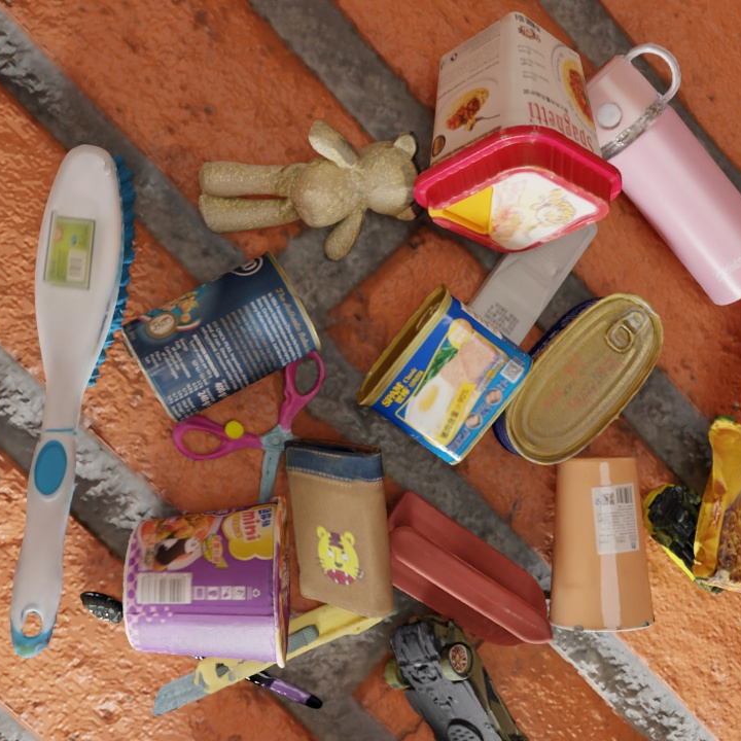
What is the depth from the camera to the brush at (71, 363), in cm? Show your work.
Edges: (100, 146), (35, 653)
Real size parallel to the image plane ≈ 32.2 cm
Apparent size = √((100 - 35)² + (653 - 146)²) = 511 px
Focal length ≈ 940 px
Depth = focal length × real size / apparent size = 940 × 32.2 / 511 = 59.2 cm
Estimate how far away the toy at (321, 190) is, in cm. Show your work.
Edges: (198, 176), (418, 207)
Real size parallel to the image plane ≈ 15.4 cm
Apparent size = √((418 - 198)² + (207 - 176)²) = 222 px
Depth = focal length × real size / apparent size = 940 × 15.4 / 222 = 65.2 cm
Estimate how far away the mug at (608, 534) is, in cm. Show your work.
Edges: (601, 457), (601, 631)
Real size parallel to the image plane ≈ 12.9 cm
Apparent size = 631 - 457 = 174 px
Depth = focal length × real size / apparent size = 940 × 12.9 / 174 = 69.7 cm
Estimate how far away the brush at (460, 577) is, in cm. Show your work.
Edges: (388, 527), (552, 639)
Real size parallel to the image plane ≈ 14.2 cm
Apparent size = √((552 - 388)² + (639 - 527)²) = 199 px
Depth = focal length × real size / apparent size = 940 × 14.2 / 199 = 67.1 cm
